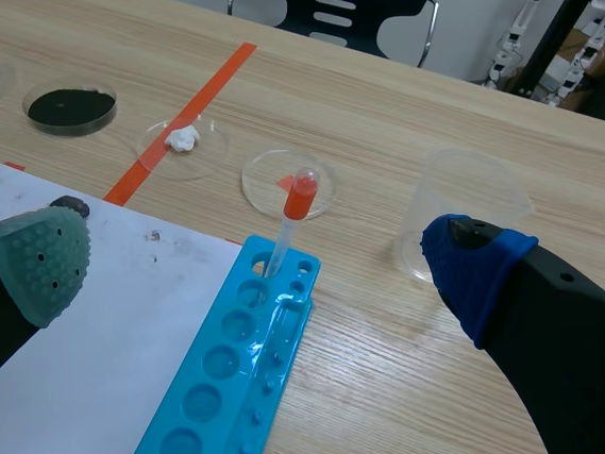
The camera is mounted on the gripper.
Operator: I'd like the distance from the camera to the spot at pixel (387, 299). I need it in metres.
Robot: Roughly 0.337 metres from the viewpoint.
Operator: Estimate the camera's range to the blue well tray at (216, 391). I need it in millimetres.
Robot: The depth is 240 millimetres.
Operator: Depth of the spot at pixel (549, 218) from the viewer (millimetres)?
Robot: About 424 millimetres from the camera.
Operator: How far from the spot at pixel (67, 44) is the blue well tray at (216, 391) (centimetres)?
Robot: Looks like 47.5 centimetres.
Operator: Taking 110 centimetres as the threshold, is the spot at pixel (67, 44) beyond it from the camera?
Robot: no
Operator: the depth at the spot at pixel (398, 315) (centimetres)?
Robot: Roughly 32.9 centimetres from the viewpoint.
